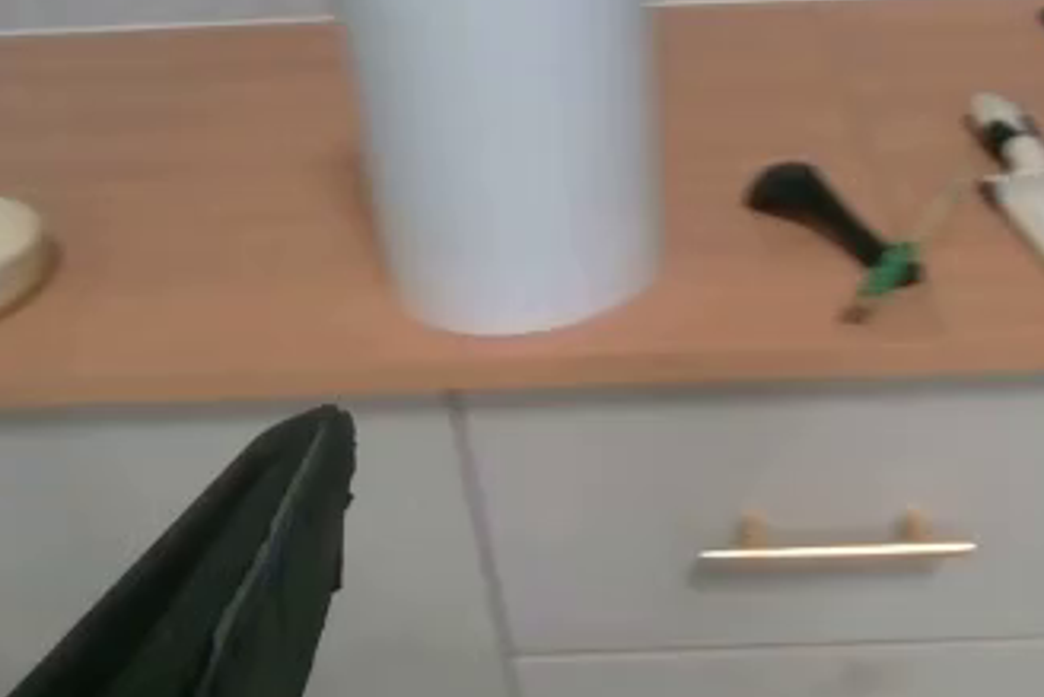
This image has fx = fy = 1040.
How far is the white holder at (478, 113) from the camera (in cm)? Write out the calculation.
Actual span ≈ 11.7 cm
Opposite edges: (360, 122), (652, 102)
Apparent span = √((652 − 360)² + (122 − 102)²) = 293 px
Depth = focal length × actual span / apparent span = 1040 × 11.7 / 293 = 41.5 cm
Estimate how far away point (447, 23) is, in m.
0.369
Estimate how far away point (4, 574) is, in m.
0.530
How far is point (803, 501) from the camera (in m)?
0.503
